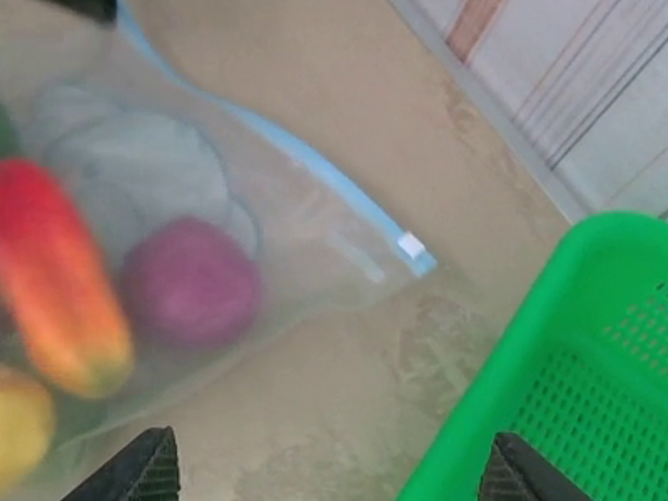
Operator: By what amount is the spot at pixel <159, 89> deeper than the spot at pixel <513, 344>? Measure in inches.
Robot: 5.8 in.
Operator: In this image, is the spot at pixel <650, 356> over 40 in away from the camera? Return a boolean.
Robot: False
Operator: please estimate depth for the spot at pixel <625, 266>
Measure in inches.
Robot: 15.4 in.
